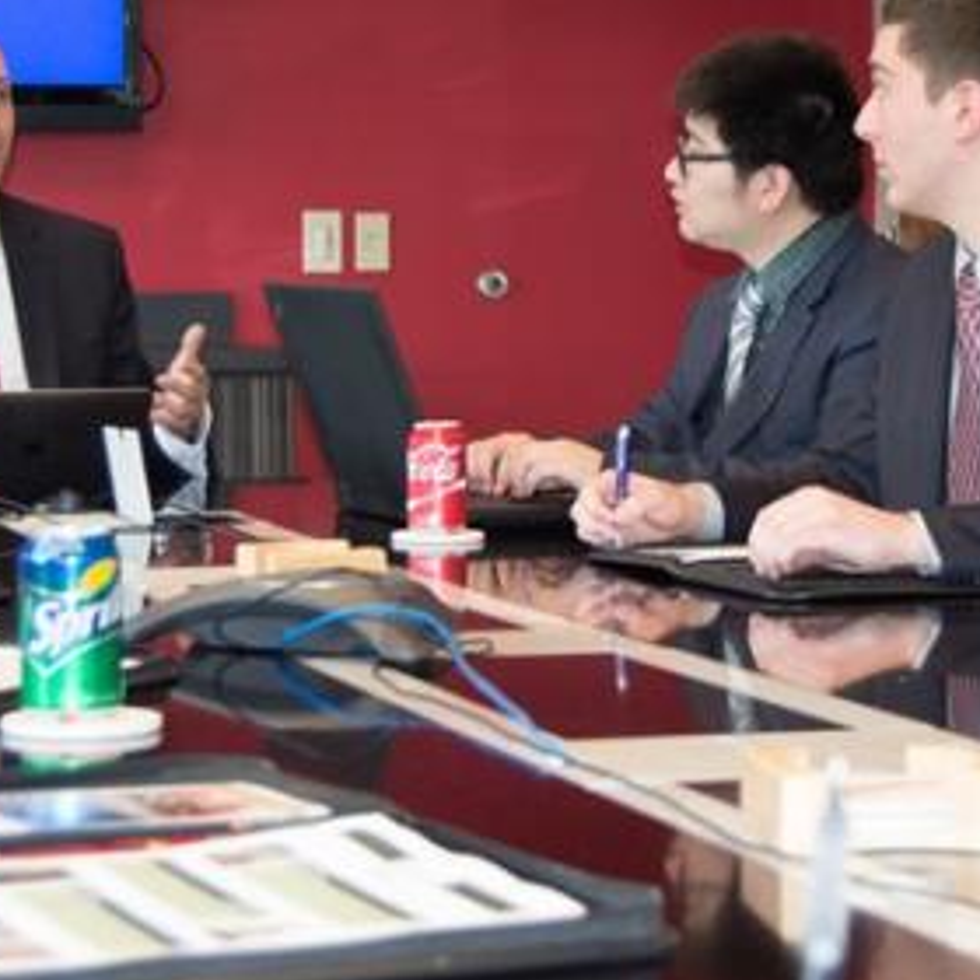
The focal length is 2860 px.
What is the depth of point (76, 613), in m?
1.778
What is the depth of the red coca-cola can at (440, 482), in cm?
326.8
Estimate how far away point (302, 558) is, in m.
2.561
